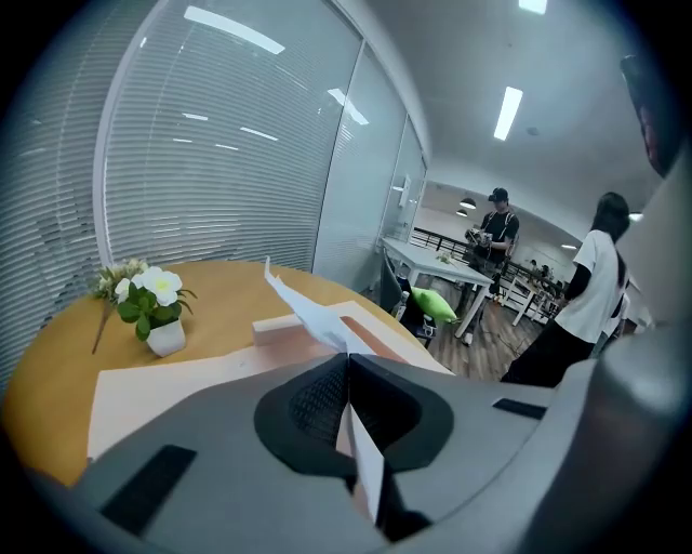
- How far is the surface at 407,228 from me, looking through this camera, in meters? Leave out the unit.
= 3.272
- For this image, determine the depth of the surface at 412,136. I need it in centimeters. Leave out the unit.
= 182.1
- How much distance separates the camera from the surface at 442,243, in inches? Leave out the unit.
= 149.3
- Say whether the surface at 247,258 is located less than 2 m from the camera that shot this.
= yes
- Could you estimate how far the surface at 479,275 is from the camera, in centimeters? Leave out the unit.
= 142.5
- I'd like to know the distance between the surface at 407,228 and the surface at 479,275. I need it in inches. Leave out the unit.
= 82.7
